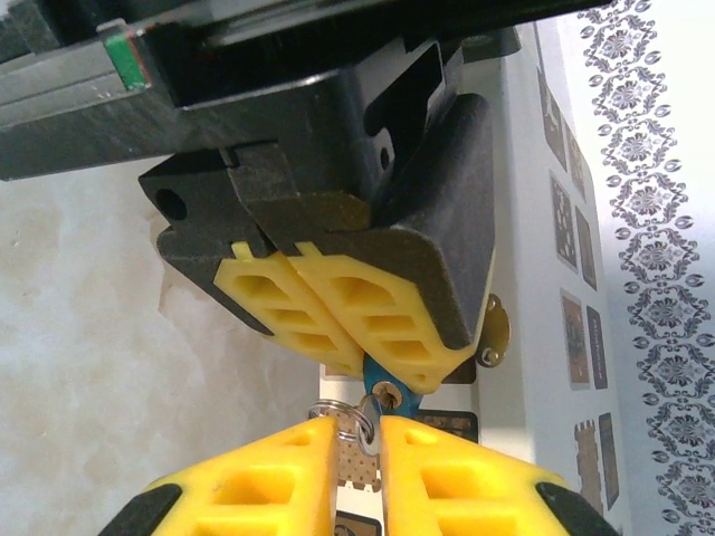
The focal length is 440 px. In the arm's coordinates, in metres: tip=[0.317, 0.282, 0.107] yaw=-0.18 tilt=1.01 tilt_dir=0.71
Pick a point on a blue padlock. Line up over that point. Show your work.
Blue padlock: pixel (411, 403)
Spot straight below the gripper: (172, 419)
Error right in the image ≈ 0.023 m
Error up in the image ≈ 0.007 m
Image right, in the arm's axes = (cos(yaw), sin(yaw)) = (cos(-0.18), sin(-0.18)) = (0.984, -0.179)
Image up, in the arm's axes = (-sin(yaw), cos(yaw)) = (0.179, 0.984)
Move = error right × image right + error up × image up = 0.023 × (0.984, -0.179) + 0.007 × (0.179, 0.984) = (0.024, 0.003) m
Target = tip + move = (0.317, 0.282) + (0.024, 0.003) = (0.341, 0.285) m
Distance to move = √(0.024² + 0.003²) = 0.024 m
Lined up before moving (within 0.02 m)? 0.024 ≥ 0.02, so no
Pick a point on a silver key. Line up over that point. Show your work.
Silver key: pixel (369, 426)
Spot straight below the gripper: (172, 419)
Error right in the image ≈ 0.013 m
Error up in the image ≈ 0.001 m
Image right, in the arm's axes = (cos(yaw), sin(yaw)) = (cos(-0.18), sin(-0.18)) = (0.984, -0.179)
Image up, in the arm's axes = (-sin(yaw), cos(yaw)) = (0.179, 0.984)
Move = error right × image right + error up × image up = 0.013 × (0.984, -0.179) + 0.001 × (0.179, 0.984) = (0.013, -0.001) m
Target = tip + move = (0.317, 0.282) + (0.013, -0.001) = (0.330, 0.281) m
Distance to move = √(0.013² + (-0.001)²) = 0.013 m
Lined up before moving (within 0.02 m)? 0.013 < 0.02, so yes
